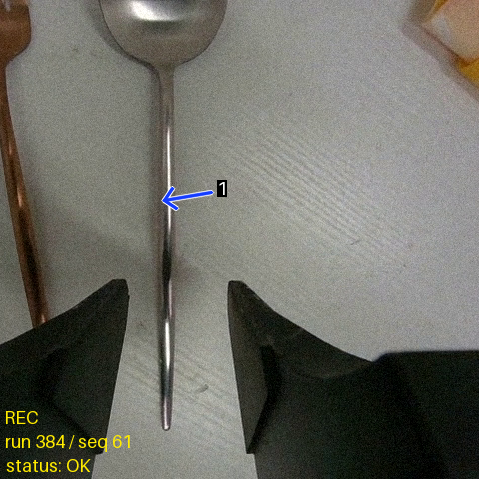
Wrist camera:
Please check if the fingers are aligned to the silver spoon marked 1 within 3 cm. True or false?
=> true
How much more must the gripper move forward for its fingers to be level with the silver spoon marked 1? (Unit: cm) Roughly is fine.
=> 4
